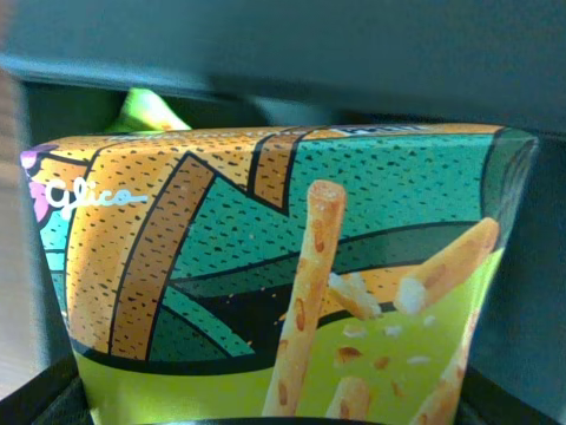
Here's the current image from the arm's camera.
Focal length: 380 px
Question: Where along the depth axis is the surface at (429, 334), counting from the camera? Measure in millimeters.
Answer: 64 mm.

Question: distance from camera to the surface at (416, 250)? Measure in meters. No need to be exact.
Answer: 0.06 m.

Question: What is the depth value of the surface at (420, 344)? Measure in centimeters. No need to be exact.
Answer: 6 cm.

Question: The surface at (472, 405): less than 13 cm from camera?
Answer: Yep.

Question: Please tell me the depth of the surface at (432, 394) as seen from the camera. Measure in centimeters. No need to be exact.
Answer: 7 cm.

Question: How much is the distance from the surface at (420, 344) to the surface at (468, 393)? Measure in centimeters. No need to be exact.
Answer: 1 cm.

